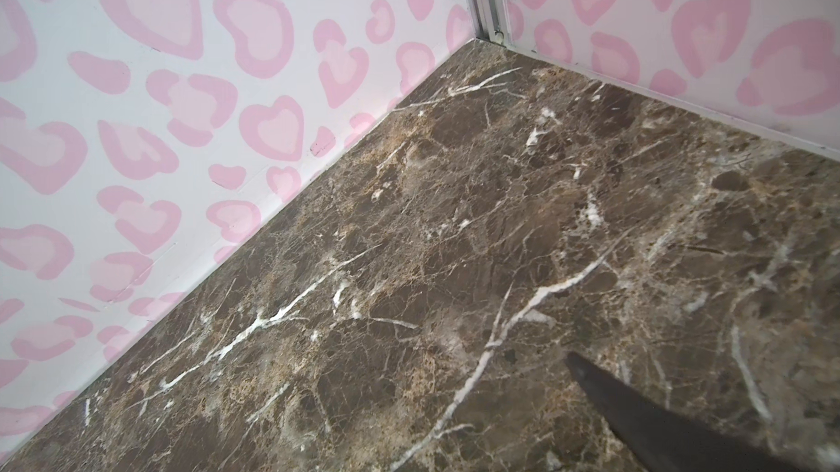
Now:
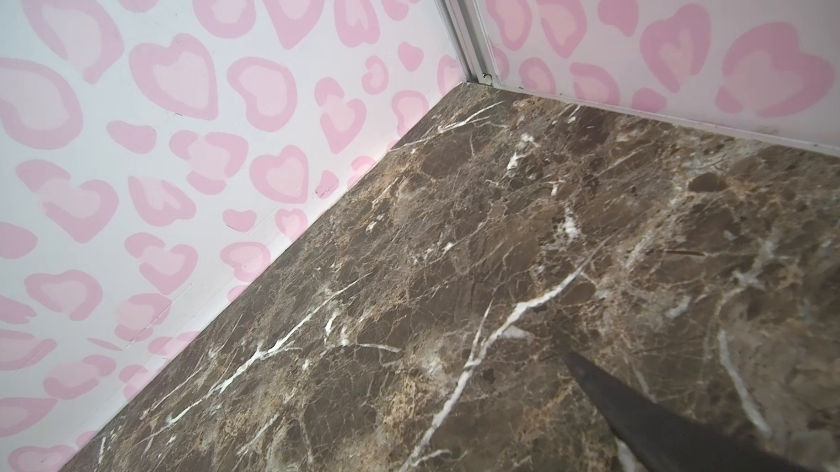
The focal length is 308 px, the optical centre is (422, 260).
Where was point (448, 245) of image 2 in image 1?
[464, 222]
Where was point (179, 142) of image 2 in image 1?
[157, 83]
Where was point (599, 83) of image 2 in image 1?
[622, 58]
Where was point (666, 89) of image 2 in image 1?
[692, 75]
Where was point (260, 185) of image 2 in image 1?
[250, 138]
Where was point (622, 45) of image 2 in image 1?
[654, 20]
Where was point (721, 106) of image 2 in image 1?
[743, 99]
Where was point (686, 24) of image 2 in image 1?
[726, 8]
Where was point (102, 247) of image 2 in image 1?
[71, 199]
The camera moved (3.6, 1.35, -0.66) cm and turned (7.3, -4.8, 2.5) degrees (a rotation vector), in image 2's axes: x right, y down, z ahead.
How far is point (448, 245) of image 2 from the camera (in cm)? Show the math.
In image 1: (464, 222)
Lens distortion: small
With the camera's turn undone = (464, 222) rotated by (-7.3, 4.8, -2.5) degrees = (489, 259)
Disparity in x = 489 - 448 = 41 px
Pixels from centre = 489 - 422 = 67 px
Depth = (focal length * move right - pixels from centre * move ahead) / disparity = (308 * 3.6 - 67 * (-0.66)) / 41 = (1108.8 - (-44.22)) / 41 = 1153.02 / 41 = 28.1 cm
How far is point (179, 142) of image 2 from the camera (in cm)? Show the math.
In image 1: (157, 83)
Lens distortion: small, but non-square pixels can throw off triangulation
Depth by eye: about 36.0 cm
